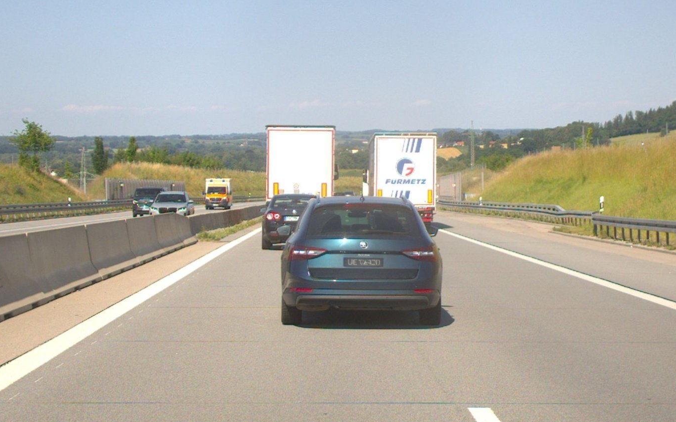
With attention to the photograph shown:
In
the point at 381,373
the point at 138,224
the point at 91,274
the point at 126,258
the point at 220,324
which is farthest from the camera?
the point at 138,224

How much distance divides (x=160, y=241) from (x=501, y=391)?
26360mm

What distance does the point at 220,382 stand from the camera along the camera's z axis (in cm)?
1360

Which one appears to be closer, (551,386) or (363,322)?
(551,386)

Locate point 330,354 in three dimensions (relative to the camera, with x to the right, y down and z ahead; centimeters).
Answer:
(-7, 133, 1584)

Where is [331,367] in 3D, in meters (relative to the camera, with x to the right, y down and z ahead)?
(-0.06, 1.35, 14.77)

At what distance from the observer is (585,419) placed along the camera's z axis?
1154 cm

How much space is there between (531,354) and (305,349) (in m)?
2.18

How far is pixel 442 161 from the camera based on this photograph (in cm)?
6911

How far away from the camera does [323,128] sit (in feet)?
206

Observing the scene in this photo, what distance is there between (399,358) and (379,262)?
5.47 feet

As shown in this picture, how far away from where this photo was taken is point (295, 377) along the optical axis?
1407 cm

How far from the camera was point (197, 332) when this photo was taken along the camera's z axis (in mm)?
18382

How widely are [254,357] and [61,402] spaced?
3608 millimetres

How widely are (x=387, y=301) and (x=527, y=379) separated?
10.1 feet

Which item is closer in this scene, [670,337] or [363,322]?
[670,337]

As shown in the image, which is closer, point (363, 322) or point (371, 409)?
point (371, 409)

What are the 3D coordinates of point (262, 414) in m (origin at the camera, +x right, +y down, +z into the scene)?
(-0.52, 1.39, 11.73)

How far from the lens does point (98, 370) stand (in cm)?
1445

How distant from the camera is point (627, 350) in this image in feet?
54.4

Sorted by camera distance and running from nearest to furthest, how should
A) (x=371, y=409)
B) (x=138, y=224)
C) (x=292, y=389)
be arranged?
(x=371, y=409)
(x=292, y=389)
(x=138, y=224)

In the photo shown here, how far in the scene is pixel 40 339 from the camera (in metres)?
17.5

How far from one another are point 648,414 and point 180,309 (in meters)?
10.9
